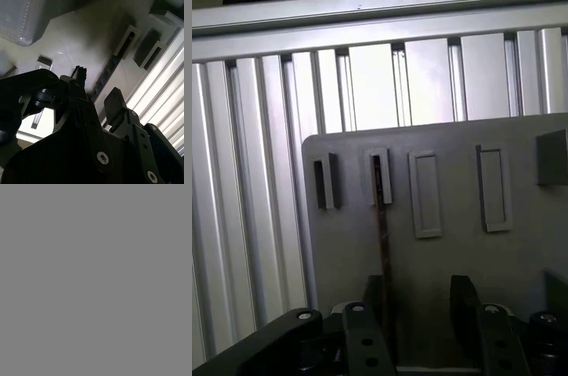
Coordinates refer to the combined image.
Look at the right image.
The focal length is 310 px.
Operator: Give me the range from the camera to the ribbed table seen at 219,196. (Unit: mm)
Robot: 226 millimeters
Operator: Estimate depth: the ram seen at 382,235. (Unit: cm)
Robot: 20.8 centimeters
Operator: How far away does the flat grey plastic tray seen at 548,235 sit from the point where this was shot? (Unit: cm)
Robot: 20.8 centimeters
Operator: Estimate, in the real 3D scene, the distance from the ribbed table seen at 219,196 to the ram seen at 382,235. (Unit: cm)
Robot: 12.1 centimeters
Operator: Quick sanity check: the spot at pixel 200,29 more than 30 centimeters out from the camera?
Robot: No
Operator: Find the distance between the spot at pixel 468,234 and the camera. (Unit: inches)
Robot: 8.3 inches
